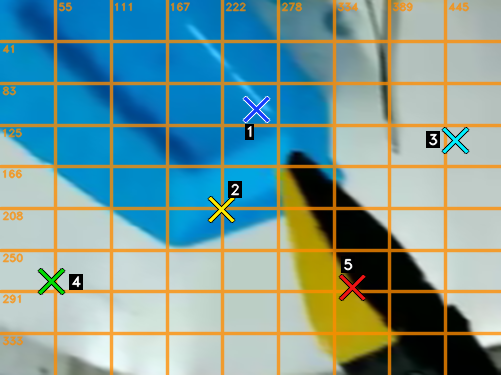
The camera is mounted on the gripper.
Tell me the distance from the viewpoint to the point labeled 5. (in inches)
3.2in

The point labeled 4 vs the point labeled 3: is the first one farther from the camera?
yep

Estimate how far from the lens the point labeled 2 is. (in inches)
9.2in

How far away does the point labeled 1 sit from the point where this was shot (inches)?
8.7in

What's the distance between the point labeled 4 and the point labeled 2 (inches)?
15.6in

